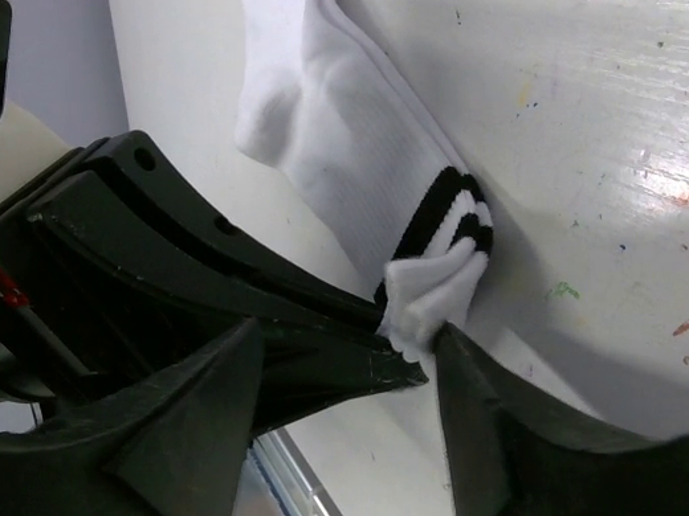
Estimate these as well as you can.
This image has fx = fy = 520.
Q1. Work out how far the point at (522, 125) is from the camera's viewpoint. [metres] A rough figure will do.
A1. 0.13 m.

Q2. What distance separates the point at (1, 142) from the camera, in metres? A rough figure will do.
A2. 0.16 m.

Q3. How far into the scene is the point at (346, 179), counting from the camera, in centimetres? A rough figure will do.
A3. 20 cm.

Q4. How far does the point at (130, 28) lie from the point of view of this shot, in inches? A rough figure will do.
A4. 19 in.

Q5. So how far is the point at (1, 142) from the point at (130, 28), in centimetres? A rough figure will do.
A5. 39 cm.

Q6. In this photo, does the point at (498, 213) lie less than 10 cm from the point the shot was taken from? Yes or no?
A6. No.

